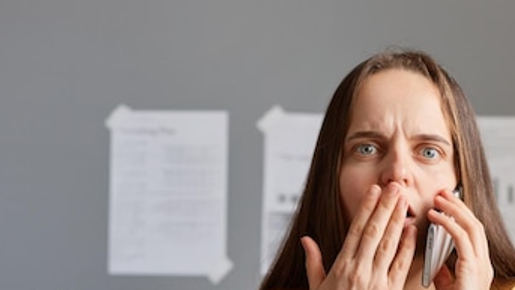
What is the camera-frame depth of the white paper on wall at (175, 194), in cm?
217.8
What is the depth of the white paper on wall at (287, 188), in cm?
217.8
